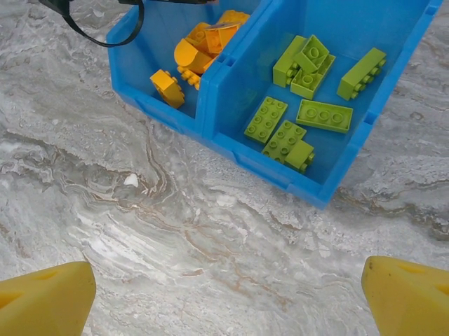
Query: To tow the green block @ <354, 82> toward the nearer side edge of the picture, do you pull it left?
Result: no
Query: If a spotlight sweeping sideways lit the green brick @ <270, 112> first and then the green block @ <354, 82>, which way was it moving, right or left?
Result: right
